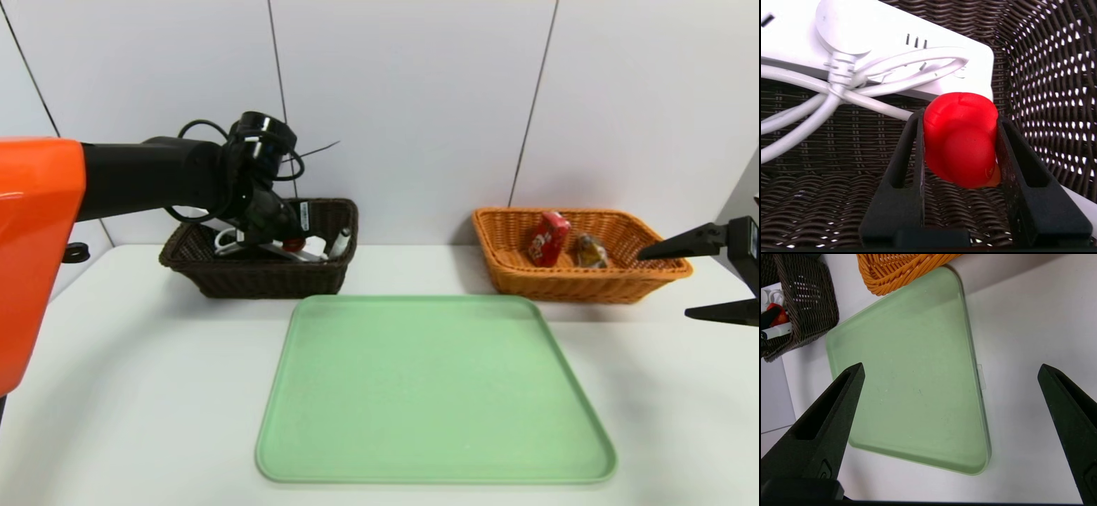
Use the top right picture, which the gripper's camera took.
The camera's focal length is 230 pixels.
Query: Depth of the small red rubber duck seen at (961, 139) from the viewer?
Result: about 0.097 m
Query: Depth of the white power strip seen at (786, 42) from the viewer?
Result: about 0.116 m
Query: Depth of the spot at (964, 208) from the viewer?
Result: about 0.163 m
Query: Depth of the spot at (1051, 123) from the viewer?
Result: about 0.168 m
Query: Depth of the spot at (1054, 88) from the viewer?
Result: about 0.165 m
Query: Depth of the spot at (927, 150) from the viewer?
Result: about 0.110 m
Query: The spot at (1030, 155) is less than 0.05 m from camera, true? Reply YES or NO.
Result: NO
